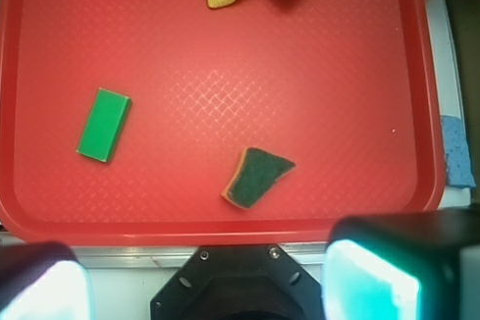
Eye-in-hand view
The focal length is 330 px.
- If someone pokes the left side of the sponge from the camera's perspective, does it slide closer or farther with respect to the green block at column 103, row 124?
- Farther
- In a horizontally mirrored copy of this shot, the sponge sits on which side of the green block at column 103, row 124, right or left?
- Left
